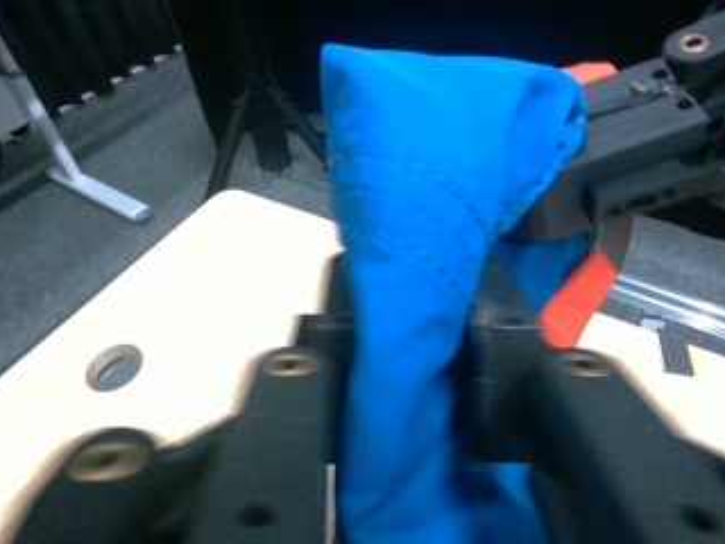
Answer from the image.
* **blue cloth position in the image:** <415, 227>
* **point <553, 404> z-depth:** 6.6 cm
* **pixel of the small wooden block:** not found
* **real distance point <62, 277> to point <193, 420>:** 124.0 cm
